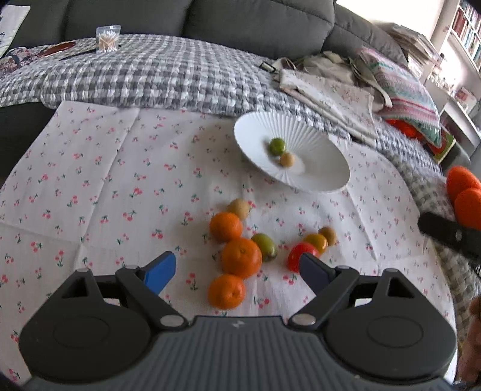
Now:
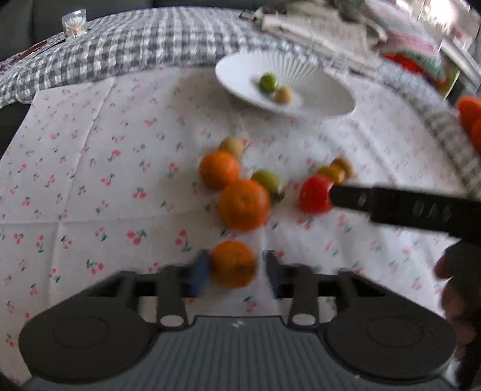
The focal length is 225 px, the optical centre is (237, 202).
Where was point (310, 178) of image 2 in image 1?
[298, 244]
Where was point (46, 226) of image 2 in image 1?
[67, 243]
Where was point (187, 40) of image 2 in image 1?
[211, 88]
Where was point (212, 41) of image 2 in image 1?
[234, 93]
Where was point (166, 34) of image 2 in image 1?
[193, 77]
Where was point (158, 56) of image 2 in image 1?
[183, 98]
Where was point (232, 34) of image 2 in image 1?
[252, 89]
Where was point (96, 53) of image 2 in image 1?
[126, 80]
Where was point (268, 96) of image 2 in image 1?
[275, 159]
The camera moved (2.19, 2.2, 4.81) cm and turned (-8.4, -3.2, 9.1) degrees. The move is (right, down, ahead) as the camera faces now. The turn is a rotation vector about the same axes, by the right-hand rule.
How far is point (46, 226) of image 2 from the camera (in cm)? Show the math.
In image 1: (67, 243)
Lens distortion: too large to triangulate
Depth ≈ 16.7 cm
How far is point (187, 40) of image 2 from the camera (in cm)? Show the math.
In image 1: (211, 88)
Lens distortion: too large to triangulate
Depth ≈ 33.2 cm
